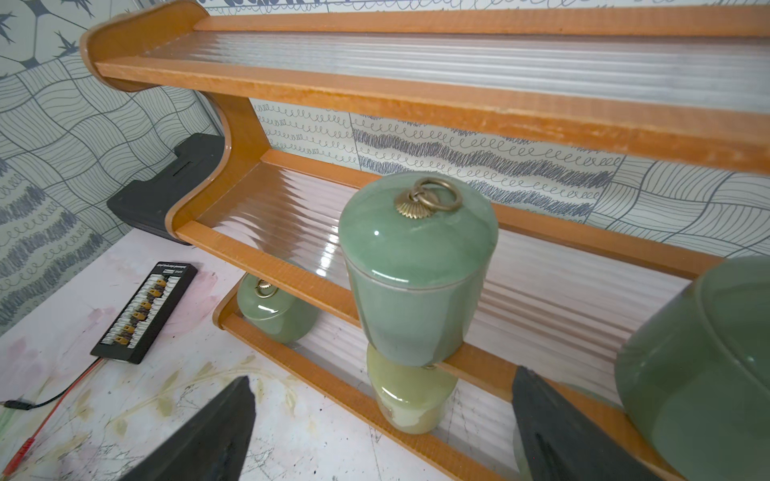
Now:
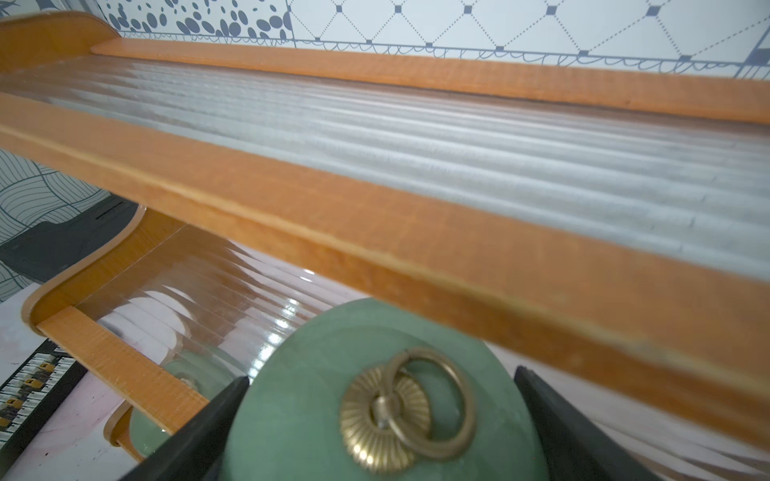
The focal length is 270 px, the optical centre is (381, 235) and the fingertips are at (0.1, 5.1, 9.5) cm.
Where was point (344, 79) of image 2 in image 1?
[383, 32]
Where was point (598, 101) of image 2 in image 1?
[544, 30]
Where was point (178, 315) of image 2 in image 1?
[253, 238]
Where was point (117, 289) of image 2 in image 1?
[218, 210]
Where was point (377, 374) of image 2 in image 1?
[411, 185]
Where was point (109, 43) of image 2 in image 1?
[203, 21]
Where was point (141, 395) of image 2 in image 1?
[255, 264]
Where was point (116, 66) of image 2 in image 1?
[211, 37]
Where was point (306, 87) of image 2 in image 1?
[357, 39]
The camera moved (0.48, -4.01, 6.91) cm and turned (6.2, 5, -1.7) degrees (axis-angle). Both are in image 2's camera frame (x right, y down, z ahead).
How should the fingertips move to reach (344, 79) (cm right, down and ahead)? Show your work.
In image 1: (383, 32)
Lens distortion: small
Without the rotation = (383, 32) rotated by (-6.2, -5, 1.7) degrees = (365, 74)
Shift in x = 365 - 344 = 21 px
Pixels from centre = 365 - 381 = -16 px
Depth = (focal length * move right - pixels from centre * move ahead) / shift = (270 * 0.48 - (-16) * 6.91) / 21 = (129.6 - (-110.56)) / 21 = 240.16 / 21 = 11.4 cm
Right of the camera: about -1.6 cm
Down from the camera: about -6.1 cm
From the fingertips = (right, down, depth) - fingertips = (-1.6, -6.1, 11.4) - (0.1, 5.1, 9.5) = (-1.7, -11.2, 1.9) cm
Would the fingertips close on that exact spot? no
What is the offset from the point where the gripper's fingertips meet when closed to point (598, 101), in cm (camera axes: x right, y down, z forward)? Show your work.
In image 1: (544, 30)
Lens distortion: small
Without the rotation = (544, 30) rotated by (-6.2, -5, 1.7) degrees = (509, 84)
Shift in x = 509 - 598 = -89 px
Pixels from centre = 509 - 381 = 128 px
Depth = (focal length * move right - pixels from centre * move ahead) / shift = (270 * 0.48 - 128 * 6.91) / (-89) = (129.6 - 884.48) / (-89) = -754.88 / (-89) = 8.5 cm
Right of the camera: about 6.9 cm
Down from the camera: about -3.9 cm
From the fingertips = (right, down, depth) - fingertips = (6.9, -3.9, 8.5) - (0.1, 5.1, 9.5) = (6.8, -9.0, -1.0) cm
Would the fingertips close on that exact spot? no
